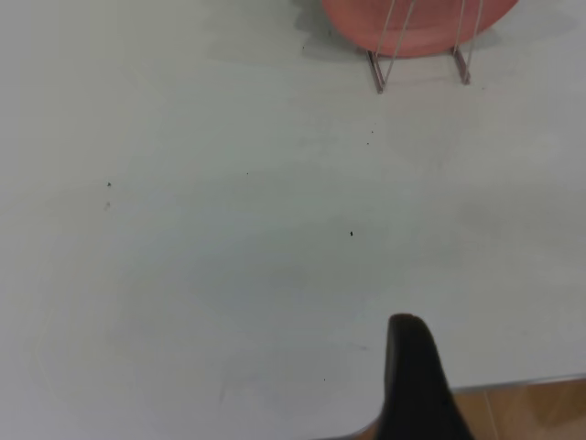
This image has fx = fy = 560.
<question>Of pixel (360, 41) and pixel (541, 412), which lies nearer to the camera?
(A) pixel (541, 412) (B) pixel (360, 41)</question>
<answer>B</answer>
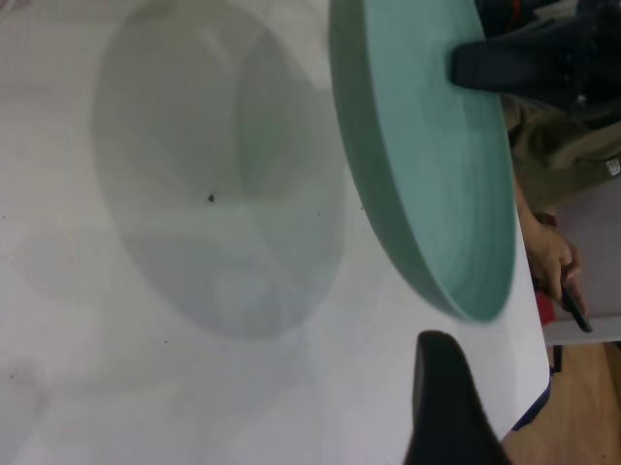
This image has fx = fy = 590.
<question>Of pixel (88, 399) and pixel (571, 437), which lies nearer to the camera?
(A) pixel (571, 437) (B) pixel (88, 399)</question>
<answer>B</answer>
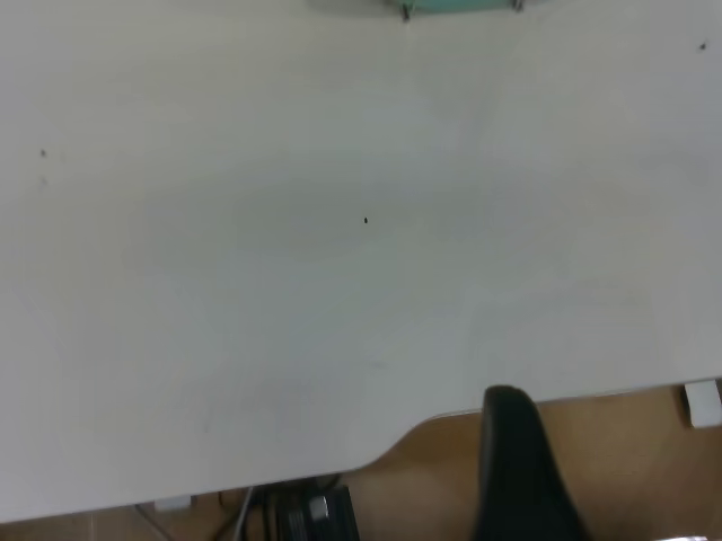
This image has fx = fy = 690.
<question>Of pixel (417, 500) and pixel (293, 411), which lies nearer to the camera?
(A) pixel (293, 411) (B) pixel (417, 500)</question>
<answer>A</answer>
